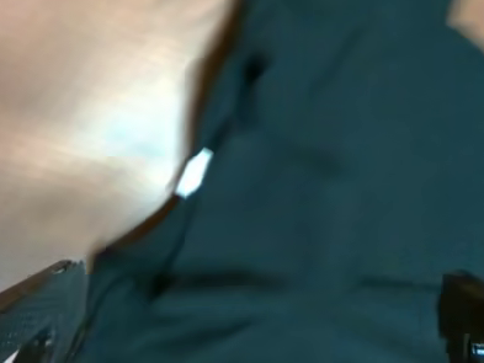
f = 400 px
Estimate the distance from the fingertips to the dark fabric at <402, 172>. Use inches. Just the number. 12.4
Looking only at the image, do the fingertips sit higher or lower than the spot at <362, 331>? higher
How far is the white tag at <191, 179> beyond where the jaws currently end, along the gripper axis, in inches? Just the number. 7.2
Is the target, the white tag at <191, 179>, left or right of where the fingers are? left
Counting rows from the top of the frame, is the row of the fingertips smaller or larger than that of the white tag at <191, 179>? larger
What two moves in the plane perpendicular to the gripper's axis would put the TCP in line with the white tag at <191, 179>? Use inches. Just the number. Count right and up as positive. (-2.1, -3.3)
